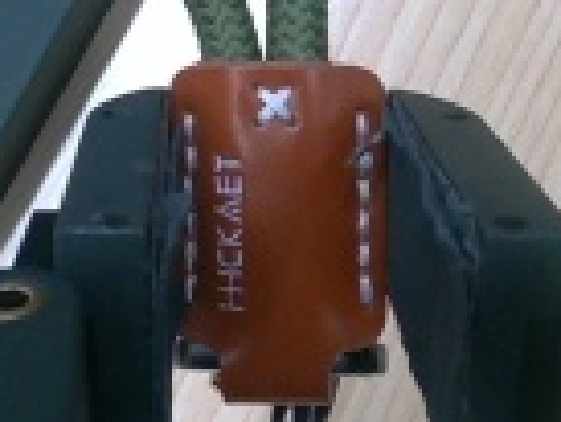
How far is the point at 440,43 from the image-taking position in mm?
247

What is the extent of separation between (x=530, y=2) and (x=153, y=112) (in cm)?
17.9

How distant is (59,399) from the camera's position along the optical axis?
0.06 meters

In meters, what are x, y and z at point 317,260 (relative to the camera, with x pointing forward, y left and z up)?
(0.099, -0.004, -0.005)

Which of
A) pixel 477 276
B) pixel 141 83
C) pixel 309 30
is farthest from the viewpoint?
pixel 141 83

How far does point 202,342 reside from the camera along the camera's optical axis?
0.10 meters

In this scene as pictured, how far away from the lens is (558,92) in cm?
24.6

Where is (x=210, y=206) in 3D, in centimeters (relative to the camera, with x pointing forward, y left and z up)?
(9.8, 0.8, 0.0)

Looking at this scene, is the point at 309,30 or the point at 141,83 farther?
the point at 141,83

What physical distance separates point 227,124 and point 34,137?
0.512 feet

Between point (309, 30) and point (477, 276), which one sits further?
point (309, 30)

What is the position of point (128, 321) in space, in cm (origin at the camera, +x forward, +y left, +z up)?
(8.0, 1.4, -1.0)

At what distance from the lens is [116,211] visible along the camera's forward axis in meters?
0.08

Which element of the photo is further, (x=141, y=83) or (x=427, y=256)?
(x=141, y=83)

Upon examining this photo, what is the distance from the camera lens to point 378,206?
101mm

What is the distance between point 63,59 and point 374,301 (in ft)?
0.51

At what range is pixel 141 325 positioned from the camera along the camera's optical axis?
80 mm

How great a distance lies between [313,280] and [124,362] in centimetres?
2.6

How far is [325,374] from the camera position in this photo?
0.10m

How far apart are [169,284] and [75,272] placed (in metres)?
0.01

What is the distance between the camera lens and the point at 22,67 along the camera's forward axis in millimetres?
244

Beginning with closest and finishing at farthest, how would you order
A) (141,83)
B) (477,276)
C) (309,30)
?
(477,276), (309,30), (141,83)

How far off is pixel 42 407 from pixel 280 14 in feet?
0.18
